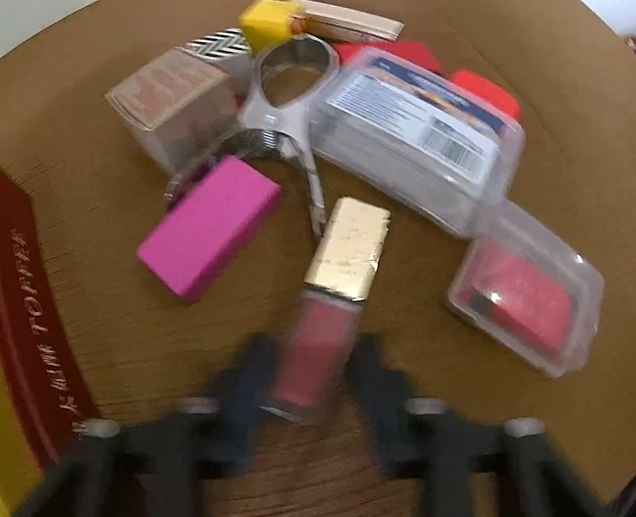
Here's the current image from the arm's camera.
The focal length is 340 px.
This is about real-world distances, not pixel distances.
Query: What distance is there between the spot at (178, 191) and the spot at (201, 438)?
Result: 111 mm.
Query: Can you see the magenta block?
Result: Yes.
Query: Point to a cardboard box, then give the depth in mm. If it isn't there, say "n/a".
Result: (172, 102), 122 mm
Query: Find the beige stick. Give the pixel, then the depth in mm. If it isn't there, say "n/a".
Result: (349, 19), 174 mm
